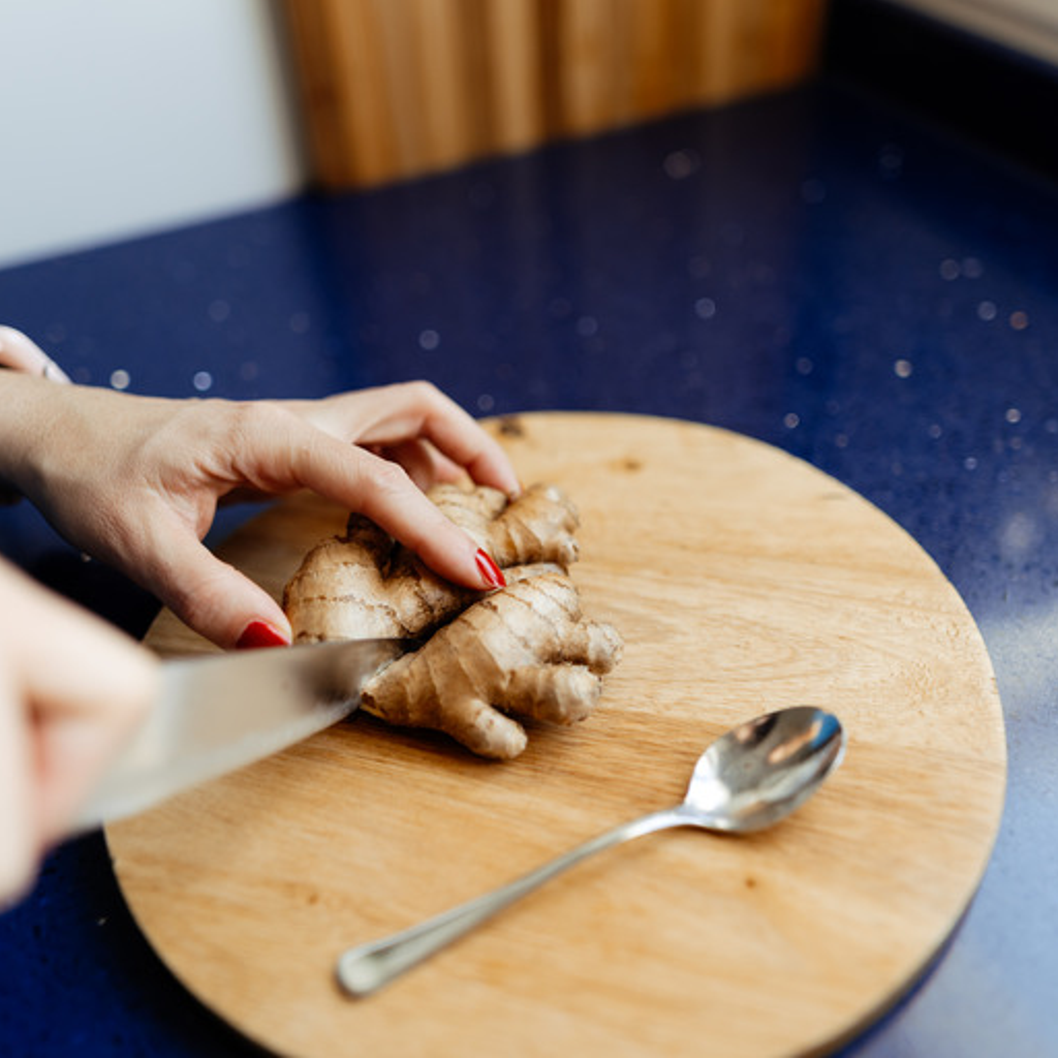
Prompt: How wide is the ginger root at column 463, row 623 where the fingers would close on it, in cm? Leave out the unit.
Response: 8.7

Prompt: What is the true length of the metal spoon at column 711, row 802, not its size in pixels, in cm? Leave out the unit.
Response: 13.5

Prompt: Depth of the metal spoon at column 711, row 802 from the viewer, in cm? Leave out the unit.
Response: 31.8

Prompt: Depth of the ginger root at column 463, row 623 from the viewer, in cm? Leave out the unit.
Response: 33.8

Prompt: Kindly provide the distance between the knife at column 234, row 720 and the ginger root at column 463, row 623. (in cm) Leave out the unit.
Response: 7.3

